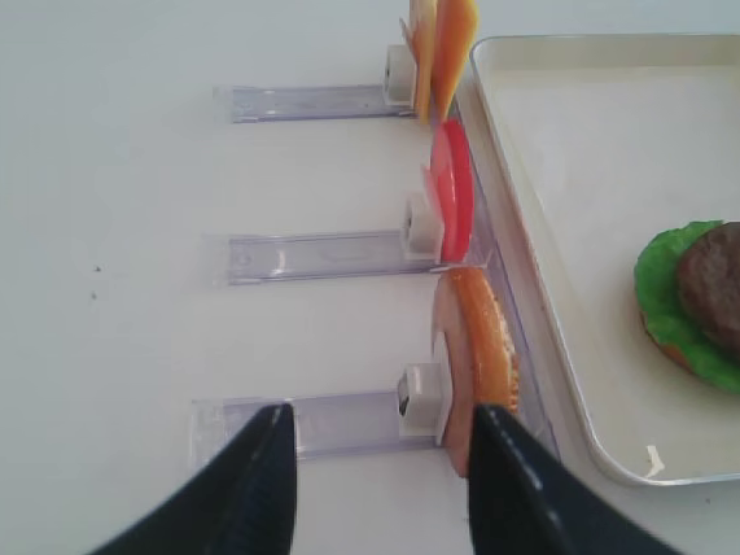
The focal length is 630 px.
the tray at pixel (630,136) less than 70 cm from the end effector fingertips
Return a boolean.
true
